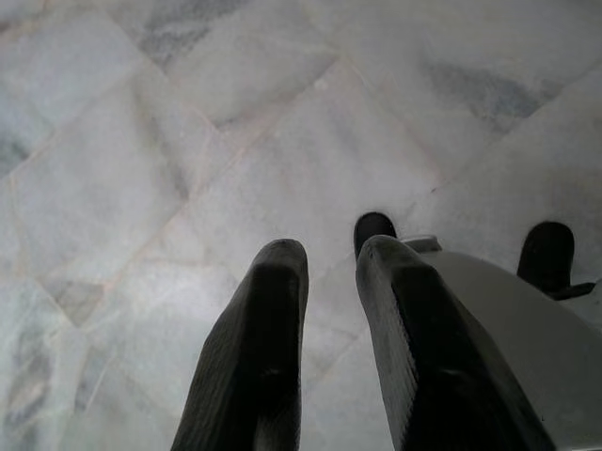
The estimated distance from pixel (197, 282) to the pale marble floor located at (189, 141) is 10.0 in.
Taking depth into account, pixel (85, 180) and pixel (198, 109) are 10.2 in apart.
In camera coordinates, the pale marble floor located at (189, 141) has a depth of 27.1 in.
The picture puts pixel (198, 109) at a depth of 26.9 in.
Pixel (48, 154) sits 28.7 in from the camera.
